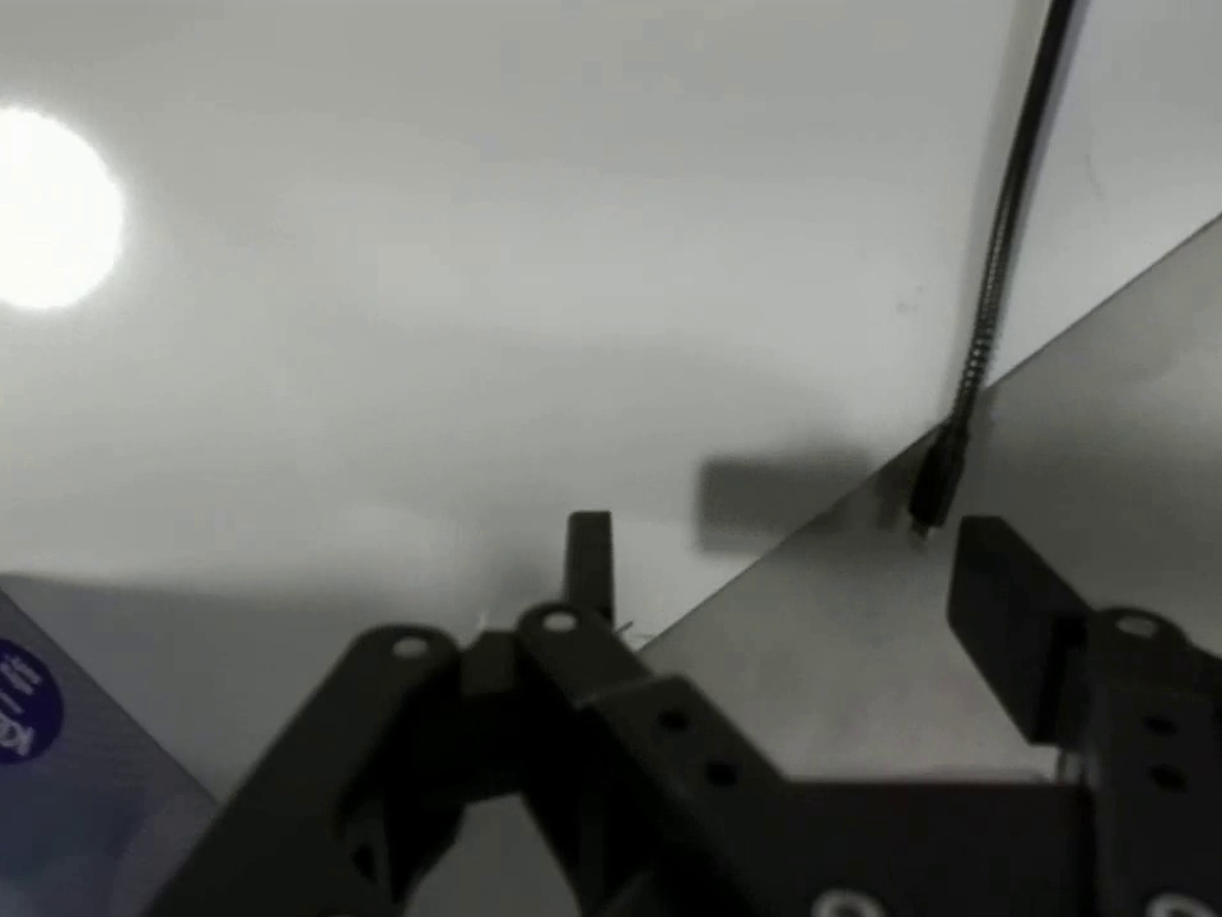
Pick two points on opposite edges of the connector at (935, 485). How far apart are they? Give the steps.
True span: about 2.3 cm
Opposite edges: (917, 532), (959, 427)
Span in pixels = sqrt((959 - 917)^2 + (532 - 427)^2) = 113 px
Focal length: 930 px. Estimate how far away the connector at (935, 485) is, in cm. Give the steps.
Depth = focal length * true span / span in pixels = 930 * 2.3 / 113 = 18.9 cm
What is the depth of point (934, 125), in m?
0.171
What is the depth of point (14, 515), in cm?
20.6
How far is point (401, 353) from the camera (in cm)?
19.0
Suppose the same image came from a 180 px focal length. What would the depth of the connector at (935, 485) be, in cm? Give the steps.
Depth = focal length * true span / span in pixels = 180 * 2.3 / 113 = 3.7 cm
